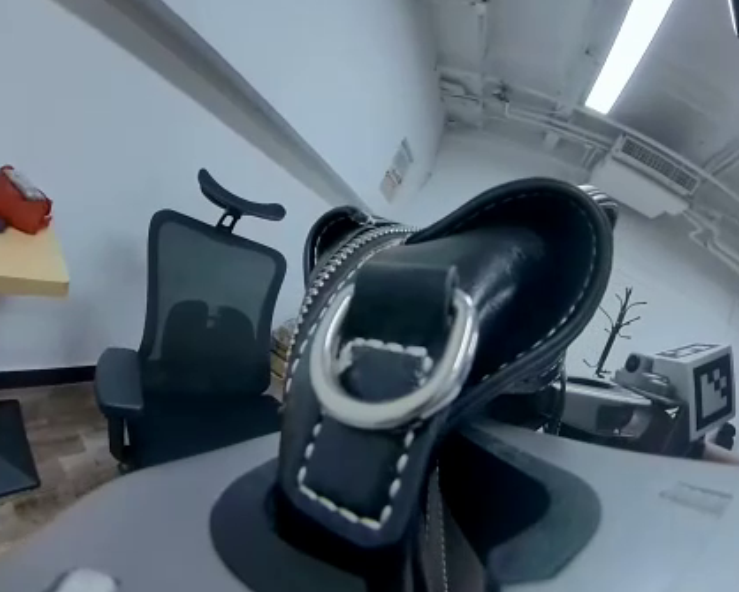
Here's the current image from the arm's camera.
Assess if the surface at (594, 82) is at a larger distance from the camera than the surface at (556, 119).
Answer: no
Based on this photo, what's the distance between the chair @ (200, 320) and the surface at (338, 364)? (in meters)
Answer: Just about 0.90 meters.
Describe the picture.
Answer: A black leather item with white stitching, a zip and a silver metal ring stands close to the camera on a pale surface, with a black mesh chair and white walls behind it.
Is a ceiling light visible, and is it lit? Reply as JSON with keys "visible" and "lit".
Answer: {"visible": true, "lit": true}
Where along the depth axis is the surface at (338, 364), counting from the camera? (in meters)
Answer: Approximately 0.07 meters.
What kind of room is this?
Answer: An office or lab-like room
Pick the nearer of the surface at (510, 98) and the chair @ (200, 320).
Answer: The closer one is the chair @ (200, 320).
